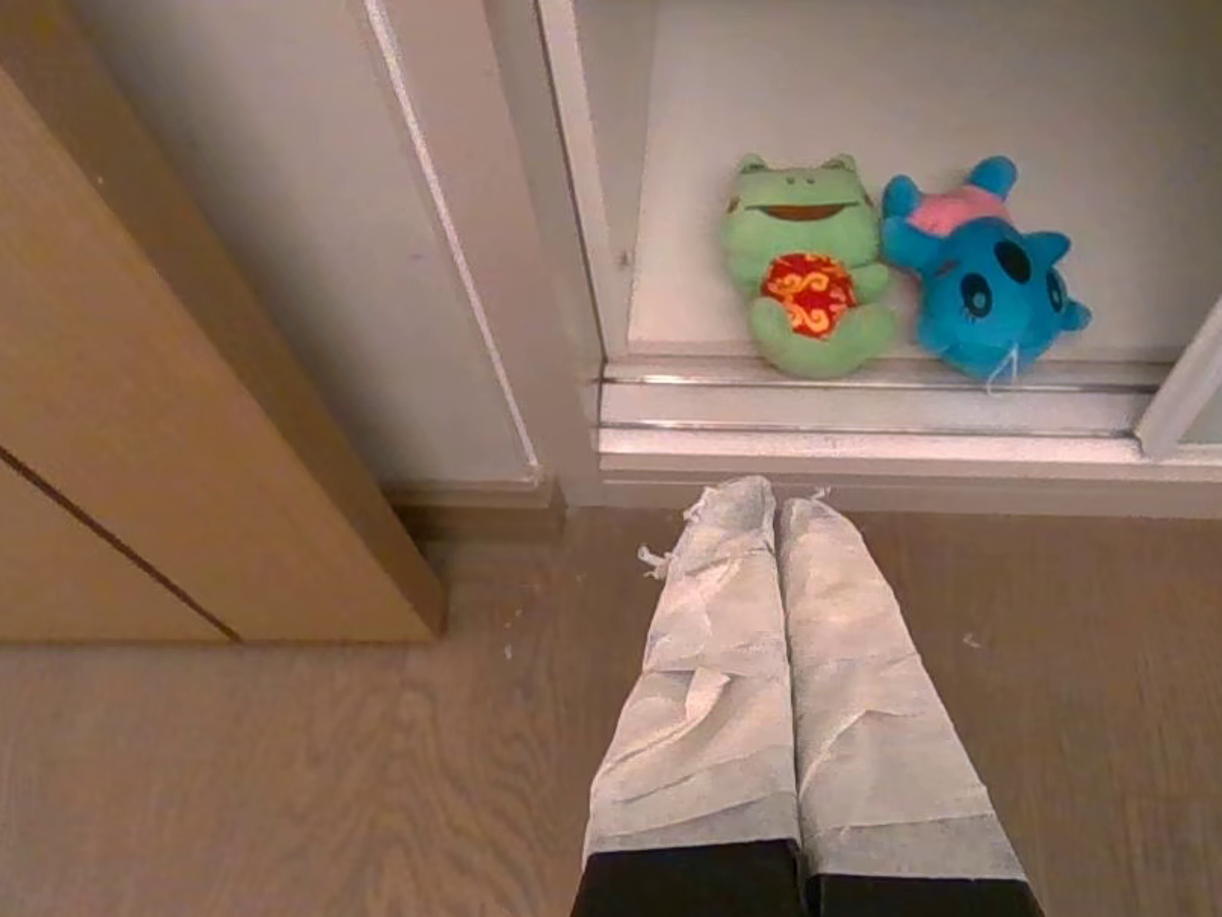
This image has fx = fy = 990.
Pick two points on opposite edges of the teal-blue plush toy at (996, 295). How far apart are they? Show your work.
True size: about 14.8 cm
Endpoints: (952, 190), (1025, 365)
Size in the image = sqrt((1025 - 952)^2 + (365 - 190)^2) = 190 px
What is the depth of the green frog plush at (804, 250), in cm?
76.9
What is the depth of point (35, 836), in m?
0.739
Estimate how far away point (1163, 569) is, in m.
0.774
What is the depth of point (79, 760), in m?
0.760
